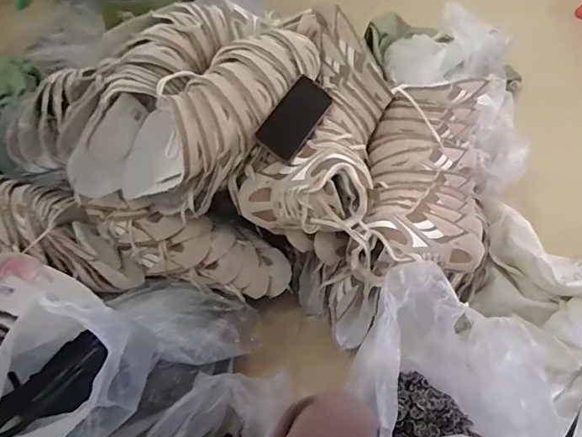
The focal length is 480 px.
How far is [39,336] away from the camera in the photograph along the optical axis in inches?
29.10

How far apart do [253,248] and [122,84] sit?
37.7 centimetres

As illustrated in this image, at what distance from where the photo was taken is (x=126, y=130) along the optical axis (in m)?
0.943

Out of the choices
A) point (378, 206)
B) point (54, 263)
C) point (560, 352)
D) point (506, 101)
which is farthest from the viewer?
point (506, 101)

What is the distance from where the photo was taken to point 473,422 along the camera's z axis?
2.201 feet

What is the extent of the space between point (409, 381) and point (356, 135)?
0.437 m

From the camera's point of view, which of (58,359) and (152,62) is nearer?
(58,359)

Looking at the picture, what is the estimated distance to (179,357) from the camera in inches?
35.78

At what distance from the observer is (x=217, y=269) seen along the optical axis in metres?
1.003

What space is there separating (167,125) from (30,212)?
0.373 metres

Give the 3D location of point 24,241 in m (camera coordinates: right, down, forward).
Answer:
(-0.532, 0.052, 1.040)

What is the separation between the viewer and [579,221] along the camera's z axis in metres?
1.193

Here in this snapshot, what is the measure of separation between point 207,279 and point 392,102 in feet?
1.705

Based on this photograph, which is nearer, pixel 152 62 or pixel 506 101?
pixel 152 62

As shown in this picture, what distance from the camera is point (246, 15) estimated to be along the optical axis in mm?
995

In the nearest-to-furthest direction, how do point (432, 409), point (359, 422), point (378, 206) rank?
1. point (359, 422)
2. point (432, 409)
3. point (378, 206)

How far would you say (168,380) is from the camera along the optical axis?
0.876 meters

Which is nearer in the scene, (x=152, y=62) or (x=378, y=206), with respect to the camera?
(x=378, y=206)

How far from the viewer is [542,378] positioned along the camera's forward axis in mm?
603

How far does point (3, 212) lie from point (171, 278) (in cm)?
37.2

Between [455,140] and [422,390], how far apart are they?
0.537 metres

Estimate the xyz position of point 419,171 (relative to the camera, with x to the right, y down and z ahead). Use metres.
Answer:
(0.241, -0.087, 0.873)

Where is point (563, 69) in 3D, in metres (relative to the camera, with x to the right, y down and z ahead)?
(1.015, -0.553, 1.712)
